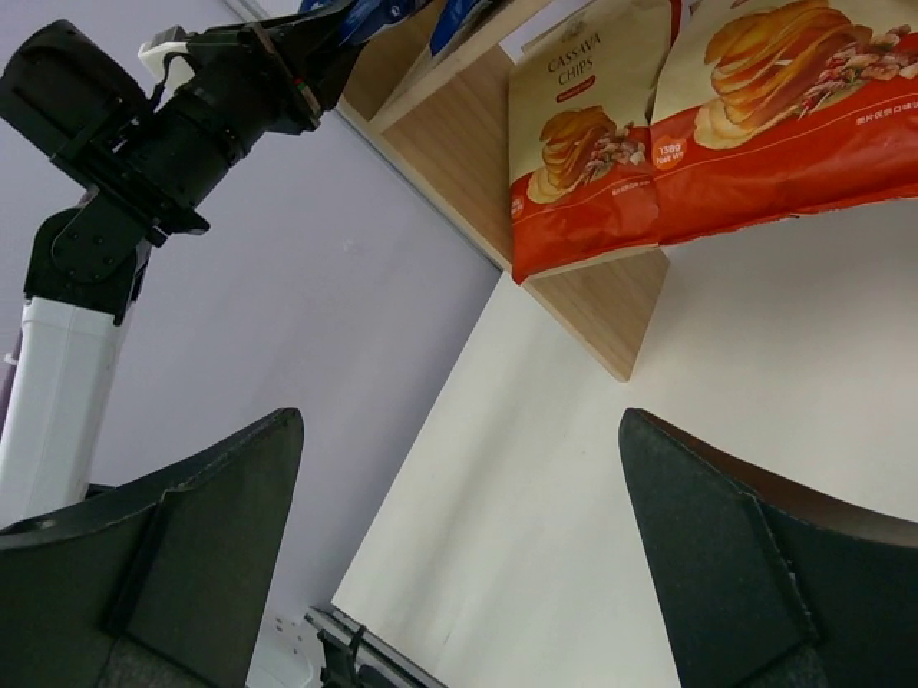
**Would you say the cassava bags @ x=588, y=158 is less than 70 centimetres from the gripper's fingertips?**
yes

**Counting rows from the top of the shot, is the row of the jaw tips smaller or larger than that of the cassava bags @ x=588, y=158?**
larger

